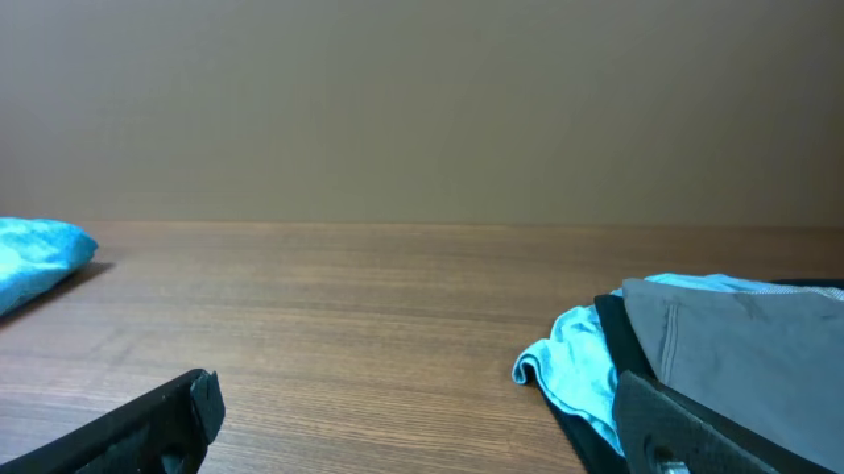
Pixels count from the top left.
Relative to the end effector, the pale grey cloth @ (743, 349) falls on the right.
Along the camera's viewing axis, the pale grey cloth @ (743, 349) is 32.3 cm out.
